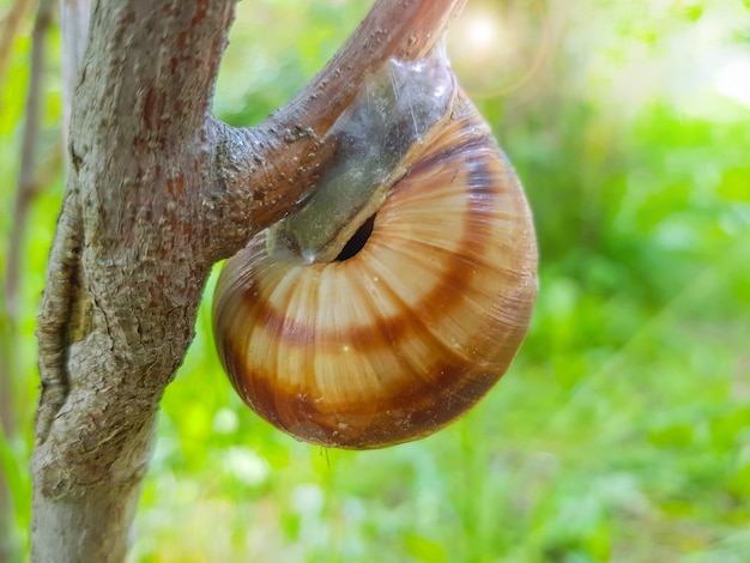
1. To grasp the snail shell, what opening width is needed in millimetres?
33mm.
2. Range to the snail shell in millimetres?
94mm.
